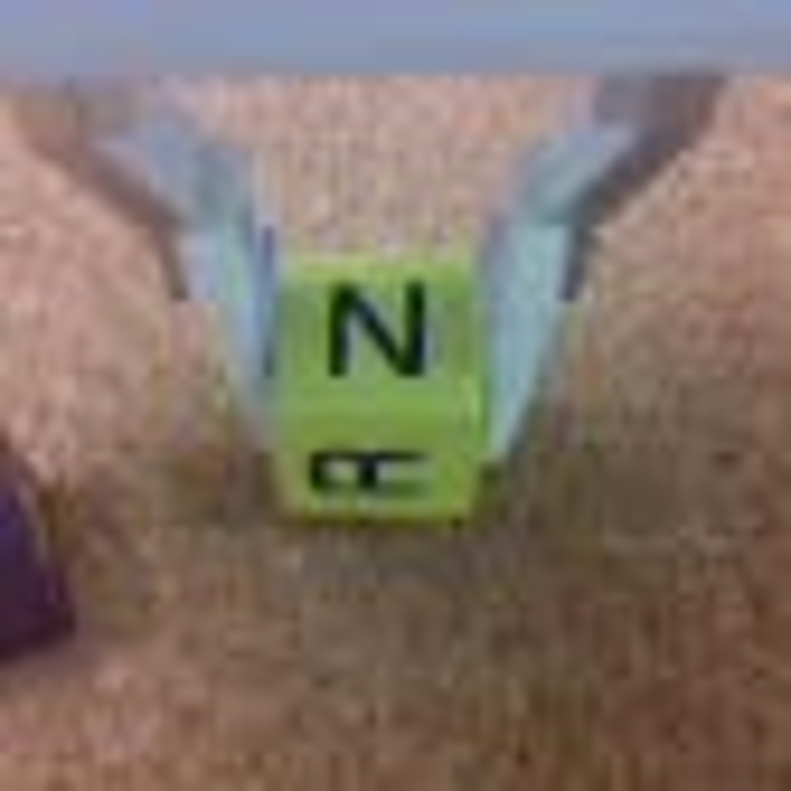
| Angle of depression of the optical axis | 56° |
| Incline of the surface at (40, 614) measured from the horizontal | 89° |
